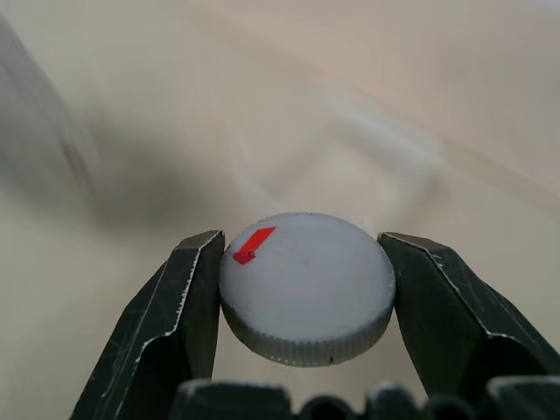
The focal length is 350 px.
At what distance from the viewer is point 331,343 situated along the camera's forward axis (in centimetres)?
7.3

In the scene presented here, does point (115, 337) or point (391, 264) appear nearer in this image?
point (115, 337)

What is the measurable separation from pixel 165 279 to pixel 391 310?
0.052 metres

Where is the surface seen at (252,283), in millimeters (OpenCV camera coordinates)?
(-6, 18, 84)

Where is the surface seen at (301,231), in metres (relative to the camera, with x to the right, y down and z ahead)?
(0.007, 0.006, 0.098)

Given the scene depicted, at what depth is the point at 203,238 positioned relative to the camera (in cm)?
9.1

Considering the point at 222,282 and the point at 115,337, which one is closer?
the point at 115,337

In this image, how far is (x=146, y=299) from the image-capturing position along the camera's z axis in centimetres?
6.5

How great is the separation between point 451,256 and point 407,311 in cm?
1.7

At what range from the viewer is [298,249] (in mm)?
92

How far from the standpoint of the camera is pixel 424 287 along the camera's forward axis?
7.5 centimetres

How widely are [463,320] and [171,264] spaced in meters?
0.058

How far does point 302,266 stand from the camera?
87 mm

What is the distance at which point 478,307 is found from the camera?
0.061m

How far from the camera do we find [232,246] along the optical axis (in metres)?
0.096

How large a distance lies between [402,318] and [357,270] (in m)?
0.016

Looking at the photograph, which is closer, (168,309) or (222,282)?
(168,309)
